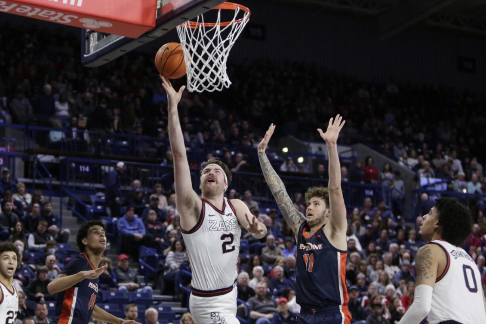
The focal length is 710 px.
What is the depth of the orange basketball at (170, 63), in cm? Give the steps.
Opposite edges: (170, 42), (170, 79)
True size ≈ 34.7 cm
Apparent size = 79 - 42 = 37 px
Depth = focal length × true size / apparent size = 710 × 34.7 / 37 = 665.9 cm
